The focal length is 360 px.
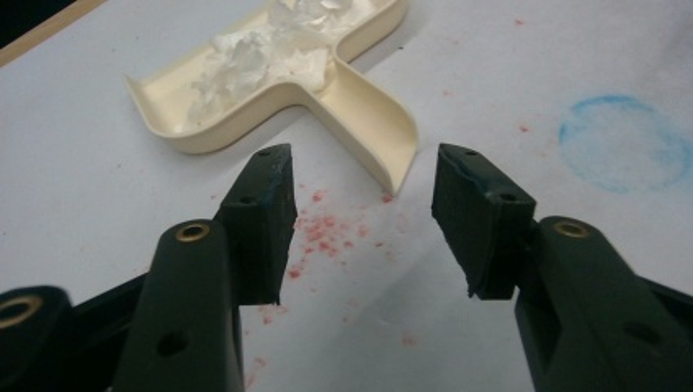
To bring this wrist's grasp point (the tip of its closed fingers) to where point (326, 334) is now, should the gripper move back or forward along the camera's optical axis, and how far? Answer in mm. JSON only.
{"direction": "forward", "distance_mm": 28}

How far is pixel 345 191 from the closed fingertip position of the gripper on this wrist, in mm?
56

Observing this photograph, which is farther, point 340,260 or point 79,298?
point 79,298

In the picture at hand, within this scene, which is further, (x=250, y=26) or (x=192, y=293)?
(x=250, y=26)

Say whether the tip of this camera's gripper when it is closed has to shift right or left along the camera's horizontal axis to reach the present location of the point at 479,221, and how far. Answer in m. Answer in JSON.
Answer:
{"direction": "right", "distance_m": 0.026}

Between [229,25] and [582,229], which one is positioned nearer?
[582,229]

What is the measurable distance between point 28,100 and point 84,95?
5.3 centimetres

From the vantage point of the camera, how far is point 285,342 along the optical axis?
0.450ft

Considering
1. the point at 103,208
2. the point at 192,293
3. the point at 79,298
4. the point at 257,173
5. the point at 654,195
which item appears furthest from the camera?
the point at 103,208

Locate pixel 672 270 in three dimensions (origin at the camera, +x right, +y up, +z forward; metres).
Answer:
(0.110, -0.025, 0.119)

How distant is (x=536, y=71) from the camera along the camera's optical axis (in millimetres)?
172

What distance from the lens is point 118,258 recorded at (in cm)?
17.5

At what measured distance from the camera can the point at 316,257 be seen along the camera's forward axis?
0.151 m

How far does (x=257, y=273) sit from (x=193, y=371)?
0.037 metres

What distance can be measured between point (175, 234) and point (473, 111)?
14.2 centimetres

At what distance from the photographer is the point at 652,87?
153mm

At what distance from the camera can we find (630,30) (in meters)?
0.170

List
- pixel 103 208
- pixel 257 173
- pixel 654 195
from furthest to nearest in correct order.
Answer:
pixel 103 208
pixel 654 195
pixel 257 173

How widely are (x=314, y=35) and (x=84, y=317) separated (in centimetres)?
18.1

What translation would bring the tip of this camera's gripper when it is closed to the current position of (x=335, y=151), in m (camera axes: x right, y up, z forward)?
(-0.010, 0.018, 0.068)

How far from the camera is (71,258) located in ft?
0.597

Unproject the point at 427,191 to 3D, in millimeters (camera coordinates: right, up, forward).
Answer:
(35, 2, 154)

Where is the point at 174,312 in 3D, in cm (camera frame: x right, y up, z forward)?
(-2.8, -1.9, 5.7)

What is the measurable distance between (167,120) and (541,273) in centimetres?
21.6

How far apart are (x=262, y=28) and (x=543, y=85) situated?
0.169 m

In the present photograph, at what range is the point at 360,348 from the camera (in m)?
0.130

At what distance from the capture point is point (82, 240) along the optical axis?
0.186m
